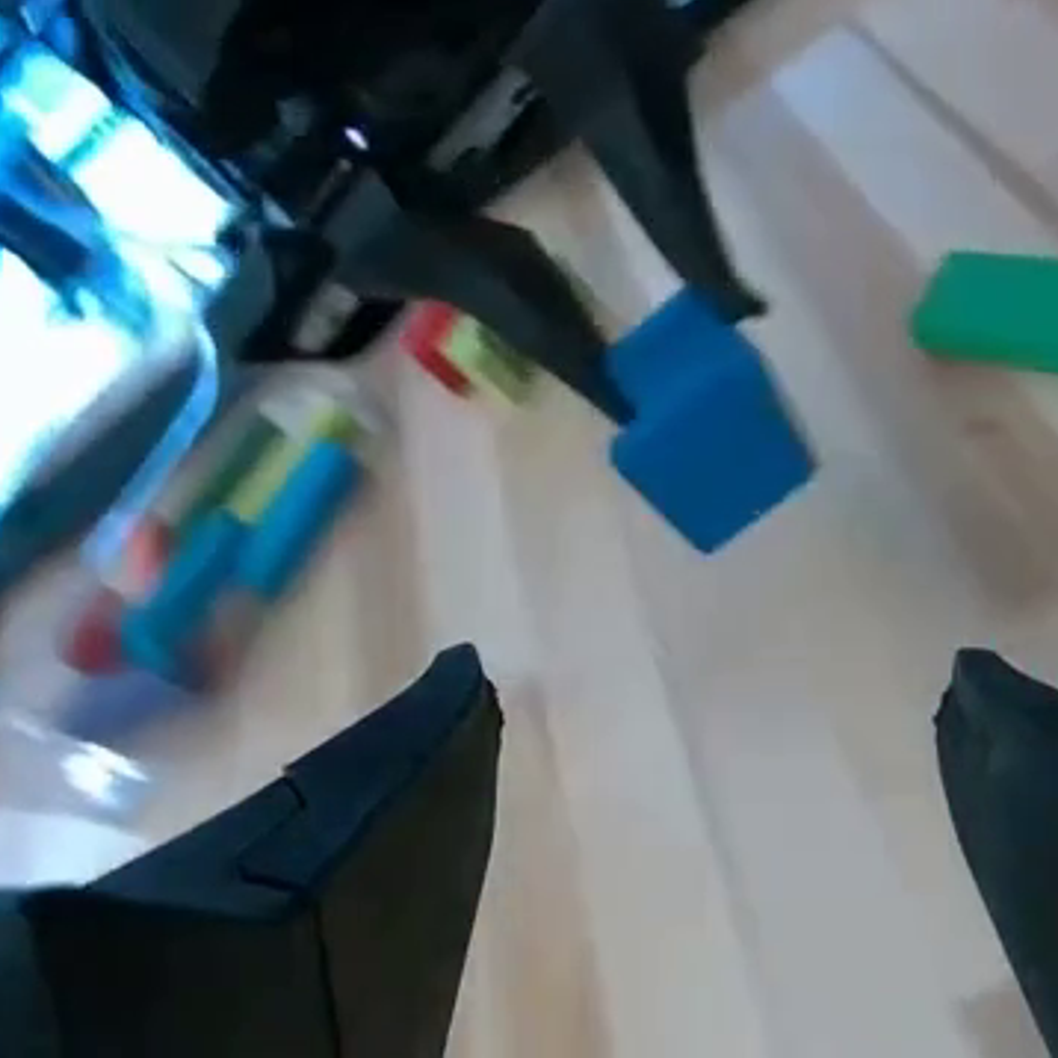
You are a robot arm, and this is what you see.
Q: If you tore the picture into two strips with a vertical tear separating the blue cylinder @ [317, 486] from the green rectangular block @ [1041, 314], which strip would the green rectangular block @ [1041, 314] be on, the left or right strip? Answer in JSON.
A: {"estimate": "right"}
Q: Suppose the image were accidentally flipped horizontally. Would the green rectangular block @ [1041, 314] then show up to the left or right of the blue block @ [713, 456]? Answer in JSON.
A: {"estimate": "left"}
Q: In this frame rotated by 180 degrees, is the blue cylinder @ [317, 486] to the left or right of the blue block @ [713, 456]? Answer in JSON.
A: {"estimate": "right"}
